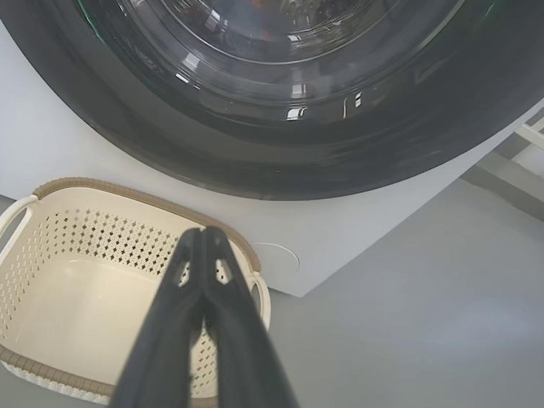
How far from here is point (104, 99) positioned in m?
0.284

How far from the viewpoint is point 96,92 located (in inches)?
10.97

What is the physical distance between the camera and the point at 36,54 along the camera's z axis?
250mm

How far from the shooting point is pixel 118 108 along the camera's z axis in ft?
0.956
